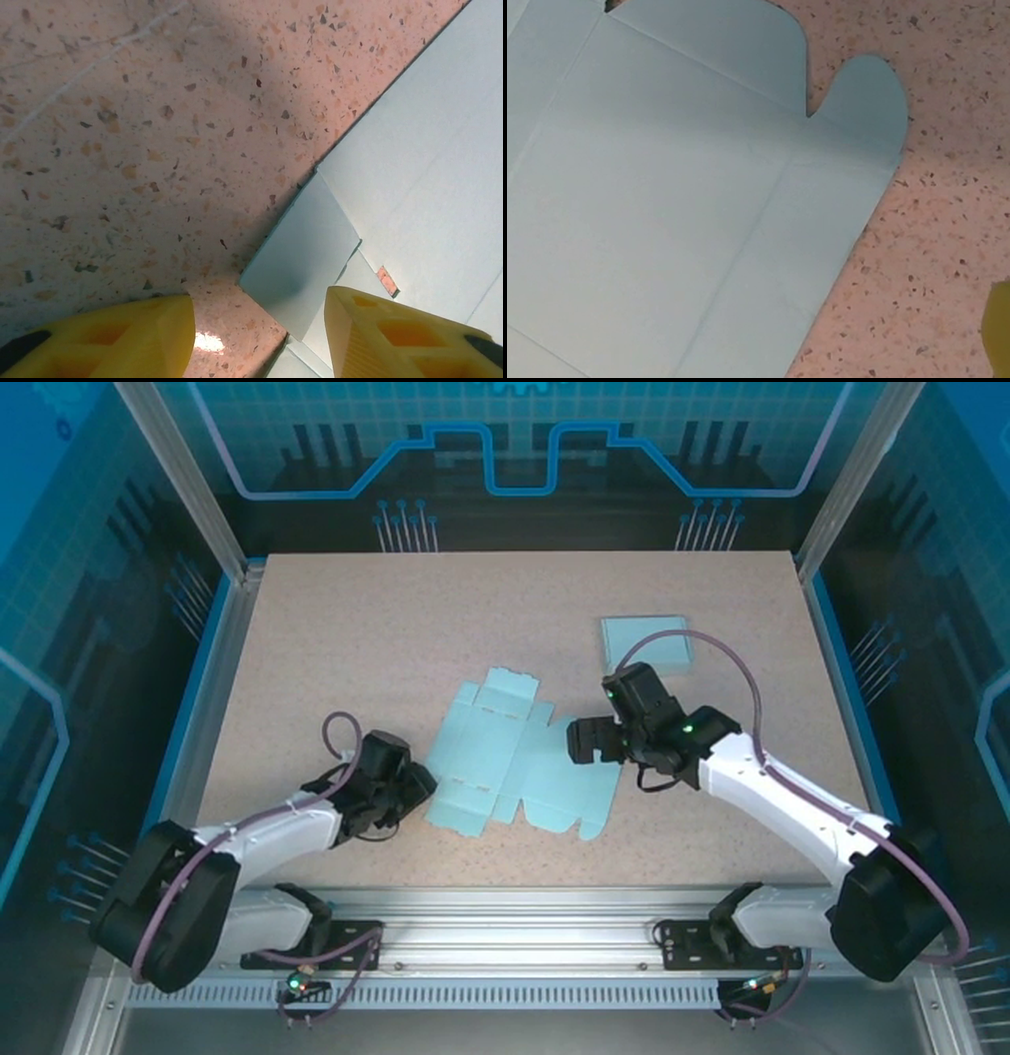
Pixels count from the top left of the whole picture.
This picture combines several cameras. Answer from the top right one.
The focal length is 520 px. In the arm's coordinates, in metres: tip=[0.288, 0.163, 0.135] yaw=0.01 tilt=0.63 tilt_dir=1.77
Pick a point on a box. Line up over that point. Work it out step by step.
Box: at (599, 191)
Spot straight below the gripper: (767, 246)
Error right in the image: about -0.074 m
Error up in the image: about 0.024 m
Image right, in the arm's axes = (cos(yaw), sin(yaw)) = (cos(0.01), sin(0.01)) = (1.000, 0.010)
Image up, in the arm's axes = (-sin(yaw), cos(yaw)) = (-0.010, 1.000)
Move = error right * image right + error up * image up = -0.074 * (1.000, 0.010) + 0.024 * (-0.010, 1.000) = (-0.074, 0.023) m
New position = tip + move = (0.288, 0.163) + (-0.074, 0.023) = (0.214, 0.186) m
Distance to move = sqrt((-0.074)^2 + 0.023^2) = 0.077 m
Already lined up (within 0.02 m)? 0.077 >= 0.02, so no
